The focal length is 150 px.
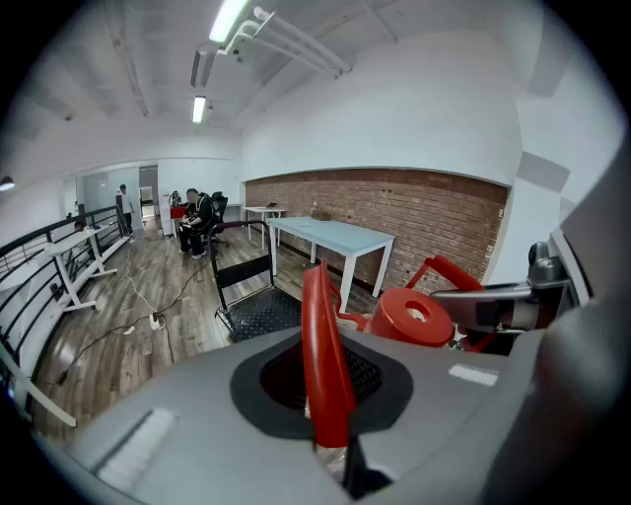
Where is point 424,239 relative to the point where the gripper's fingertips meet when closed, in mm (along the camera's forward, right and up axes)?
(1090, 1015, 177)

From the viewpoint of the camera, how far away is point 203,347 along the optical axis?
832mm

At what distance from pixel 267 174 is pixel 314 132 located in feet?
4.896

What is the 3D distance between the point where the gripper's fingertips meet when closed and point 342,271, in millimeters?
1941

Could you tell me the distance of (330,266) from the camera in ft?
7.061

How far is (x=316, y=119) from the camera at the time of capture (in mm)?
1662

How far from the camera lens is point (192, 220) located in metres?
1.953

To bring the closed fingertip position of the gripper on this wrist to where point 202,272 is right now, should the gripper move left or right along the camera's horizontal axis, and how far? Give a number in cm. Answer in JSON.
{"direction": "left", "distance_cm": 155.2}

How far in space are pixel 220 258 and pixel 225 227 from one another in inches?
63.64

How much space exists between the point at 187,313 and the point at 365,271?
1952mm

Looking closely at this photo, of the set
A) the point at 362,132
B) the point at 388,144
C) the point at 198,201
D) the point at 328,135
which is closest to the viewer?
the point at 388,144

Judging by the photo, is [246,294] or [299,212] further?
[299,212]

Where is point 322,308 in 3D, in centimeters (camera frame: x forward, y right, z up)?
(8.5, 0.5, -3.3)

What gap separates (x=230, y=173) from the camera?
4.002m

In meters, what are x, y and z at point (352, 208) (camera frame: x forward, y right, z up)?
(1.717, 0.453, 0.528)

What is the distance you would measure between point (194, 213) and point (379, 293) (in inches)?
118.41

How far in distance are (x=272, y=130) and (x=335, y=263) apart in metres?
2.936

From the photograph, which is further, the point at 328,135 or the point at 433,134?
the point at 328,135

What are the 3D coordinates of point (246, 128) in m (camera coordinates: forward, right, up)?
(3.442, -2.022, 3.699)

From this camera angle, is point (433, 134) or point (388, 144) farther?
point (388, 144)

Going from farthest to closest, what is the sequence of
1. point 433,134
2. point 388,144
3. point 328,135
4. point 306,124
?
point 306,124 → point 328,135 → point 388,144 → point 433,134

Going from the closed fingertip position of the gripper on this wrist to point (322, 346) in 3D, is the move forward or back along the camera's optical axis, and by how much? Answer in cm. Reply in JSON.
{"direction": "back", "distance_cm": 4.0}

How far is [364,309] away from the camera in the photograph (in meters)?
1.442

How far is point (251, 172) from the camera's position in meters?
3.467

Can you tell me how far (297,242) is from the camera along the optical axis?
105.27 inches

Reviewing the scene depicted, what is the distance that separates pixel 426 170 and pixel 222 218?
3.155 metres

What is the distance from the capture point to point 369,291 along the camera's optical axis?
174.1cm
